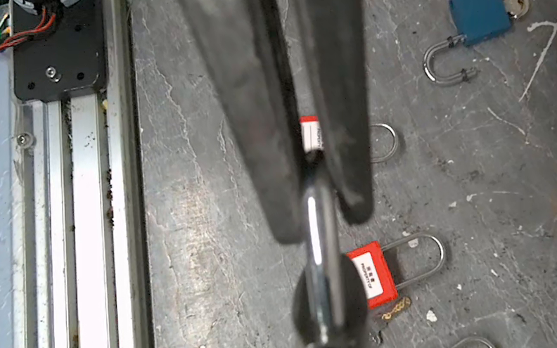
the spot at pixel [532, 140] camera range (cm): 32.8
more remote of the spot at pixel [338, 315] and the spot at pixel [133, 102]: spot at pixel [133, 102]
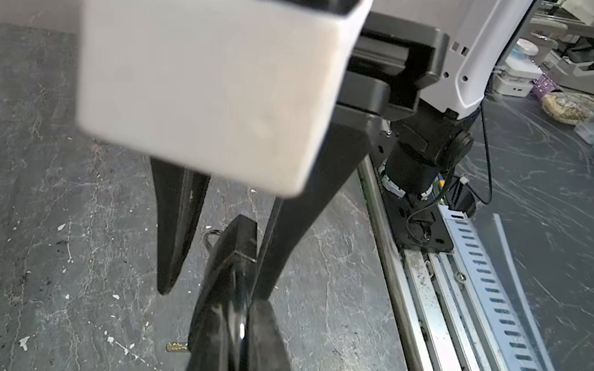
the spot at pixel [418, 53] camera range (cm): 11.7
more remote of the spot at pixel [409, 258] and the spot at pixel [136, 288]: spot at pixel [409, 258]
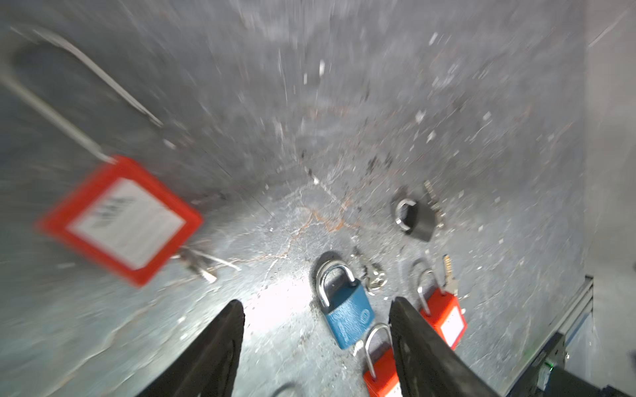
the spot at pixel [410, 199] camera range (cm): 21.0
more remote of the spot at pixel [359, 263] and the spot at pixel [504, 208]: spot at pixel [504, 208]
